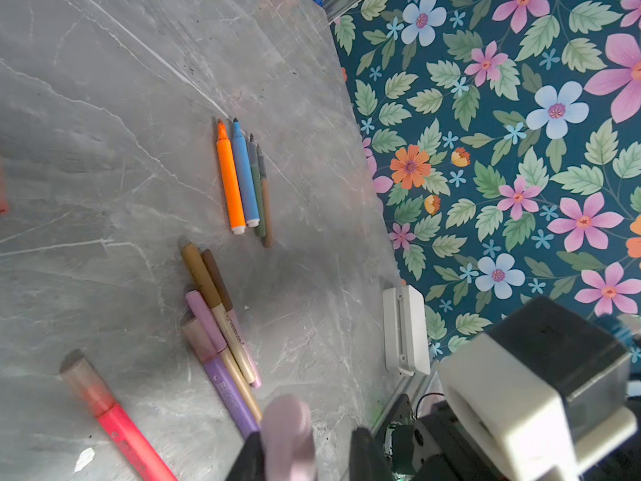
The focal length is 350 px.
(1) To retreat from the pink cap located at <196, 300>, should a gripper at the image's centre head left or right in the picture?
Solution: right
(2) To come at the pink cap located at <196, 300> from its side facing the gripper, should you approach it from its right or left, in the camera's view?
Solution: right
